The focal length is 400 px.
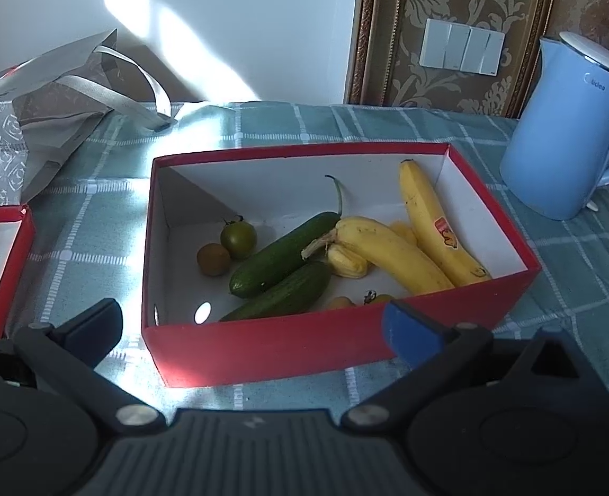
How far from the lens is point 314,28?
0.640 meters

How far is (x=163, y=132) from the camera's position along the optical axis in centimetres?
50.7

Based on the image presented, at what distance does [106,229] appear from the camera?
384mm

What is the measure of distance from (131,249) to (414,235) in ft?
0.952

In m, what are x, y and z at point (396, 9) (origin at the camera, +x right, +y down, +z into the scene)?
(0.163, -0.379, 0.547)

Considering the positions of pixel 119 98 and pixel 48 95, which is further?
pixel 48 95

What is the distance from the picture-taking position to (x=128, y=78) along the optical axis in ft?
1.906

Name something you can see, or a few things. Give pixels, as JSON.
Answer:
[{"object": "teal checked tabletop", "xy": [584, 346]}]

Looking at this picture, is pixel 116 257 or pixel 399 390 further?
pixel 116 257

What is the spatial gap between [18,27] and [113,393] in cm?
80.8

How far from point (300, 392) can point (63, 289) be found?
9.40 inches

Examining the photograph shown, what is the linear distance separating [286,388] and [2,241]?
33.7cm

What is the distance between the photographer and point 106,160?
0.456 m

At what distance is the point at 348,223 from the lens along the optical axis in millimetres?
352

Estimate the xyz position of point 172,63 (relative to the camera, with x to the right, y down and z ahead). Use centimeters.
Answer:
(-24.4, -34.6, 65.6)

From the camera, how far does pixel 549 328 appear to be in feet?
1.178

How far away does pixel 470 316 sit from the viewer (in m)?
0.300

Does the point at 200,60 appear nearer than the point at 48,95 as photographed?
No
